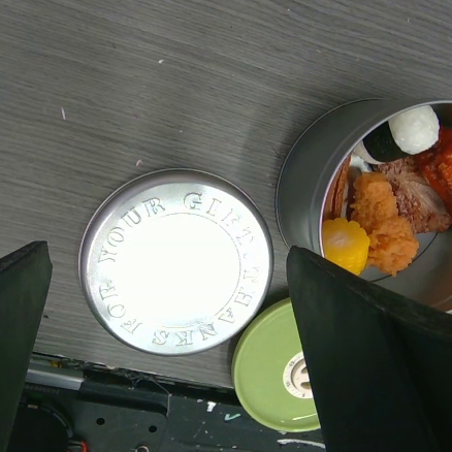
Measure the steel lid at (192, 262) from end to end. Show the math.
Real span ~ 13.0 cm
Edge pixels: (79, 262), (271, 262)
Span in pixels = 271 - 79 = 192 px
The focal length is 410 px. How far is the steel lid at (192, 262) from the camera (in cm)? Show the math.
Distance = focal length * real span / span in pixels = 410 * 13.0 / 192 = 27.8 cm
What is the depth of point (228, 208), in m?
0.265
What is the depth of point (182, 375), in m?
0.306
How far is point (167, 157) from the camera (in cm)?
26.6
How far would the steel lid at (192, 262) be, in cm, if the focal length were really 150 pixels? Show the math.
Distance = focal length * real span / span in pixels = 150 * 13.0 / 192 = 10.2 cm
